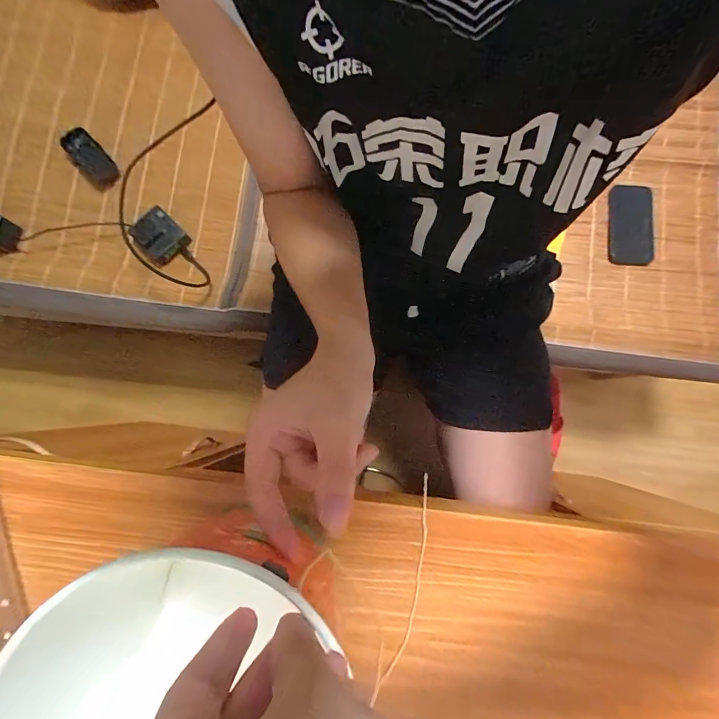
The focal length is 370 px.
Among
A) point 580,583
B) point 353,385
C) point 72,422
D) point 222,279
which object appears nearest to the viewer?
point 353,385

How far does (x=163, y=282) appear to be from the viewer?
0.655 metres

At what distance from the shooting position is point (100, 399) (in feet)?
3.799

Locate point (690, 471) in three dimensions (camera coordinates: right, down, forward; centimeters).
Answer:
(93.3, 31.6, 105.3)

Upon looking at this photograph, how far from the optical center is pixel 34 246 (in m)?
0.672

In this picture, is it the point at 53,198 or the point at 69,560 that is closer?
the point at 69,560

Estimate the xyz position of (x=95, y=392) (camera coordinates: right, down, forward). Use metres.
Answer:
(-0.814, 0.101, 1.150)

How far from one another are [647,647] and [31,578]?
49.8 cm

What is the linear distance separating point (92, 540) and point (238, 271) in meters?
0.485

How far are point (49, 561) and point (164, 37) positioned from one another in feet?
2.869

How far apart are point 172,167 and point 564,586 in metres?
0.853

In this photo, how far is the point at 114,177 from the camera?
2.223 ft

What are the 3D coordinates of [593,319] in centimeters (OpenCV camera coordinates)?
(40.9, -7.0, 65.1)

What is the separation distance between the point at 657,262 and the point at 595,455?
2.547 feet

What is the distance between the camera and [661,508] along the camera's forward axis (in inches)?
41.88

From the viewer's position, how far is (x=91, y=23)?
69.6cm

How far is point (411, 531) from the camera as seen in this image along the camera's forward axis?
0.300 m

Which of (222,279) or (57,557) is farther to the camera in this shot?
(222,279)

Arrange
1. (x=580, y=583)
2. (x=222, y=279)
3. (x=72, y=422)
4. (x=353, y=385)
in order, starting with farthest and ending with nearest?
(x=72, y=422), (x=222, y=279), (x=580, y=583), (x=353, y=385)

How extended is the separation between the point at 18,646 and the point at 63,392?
1.123 meters

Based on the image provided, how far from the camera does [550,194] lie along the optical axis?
0.277 meters

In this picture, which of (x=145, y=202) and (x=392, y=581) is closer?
(x=392, y=581)

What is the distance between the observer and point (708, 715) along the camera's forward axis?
11.32 inches
